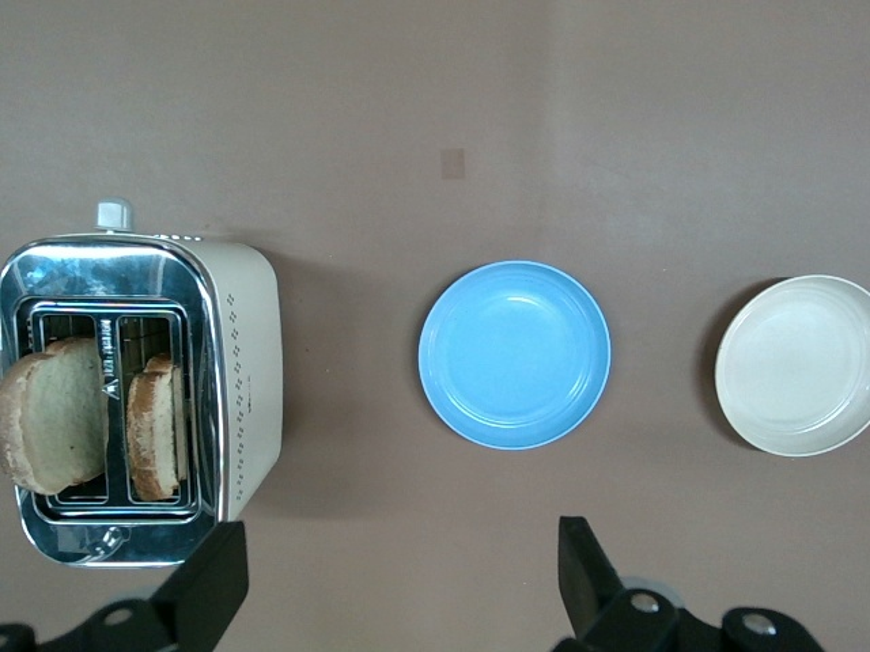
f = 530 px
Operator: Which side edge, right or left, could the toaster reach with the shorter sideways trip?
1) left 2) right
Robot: 1)
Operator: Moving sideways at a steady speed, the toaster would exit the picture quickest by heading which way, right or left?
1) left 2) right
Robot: 1)
